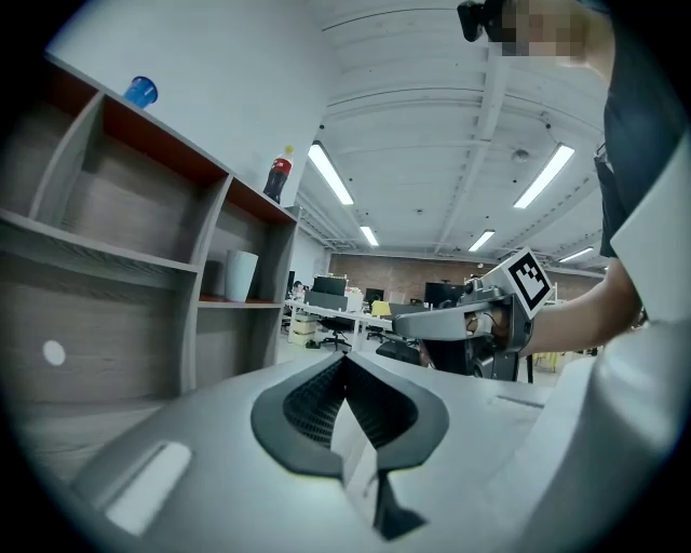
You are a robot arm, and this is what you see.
<question>Estimate how far from the lens the cup seen at <242, 274> is. Answer in m. Just the number.</question>
<answer>0.36</answer>
<question>From the camera's viewpoint, is the surface at <202, 355> closer in than the surface at <343, 302>?</question>
<answer>yes</answer>
<question>Identify whichever of the surface at <251, 150> and the surface at <406, 193> lies farther from the camera.</question>
<answer>surface at <406, 193></answer>
<question>Work out how far the surface at <420, 172> is from the camera's viewpoint. Answer in m. Just the number.</question>
<answer>2.05</answer>
<question>What's the depth to the surface at <334, 201> in m? Just the number.</question>
<answer>3.20</answer>
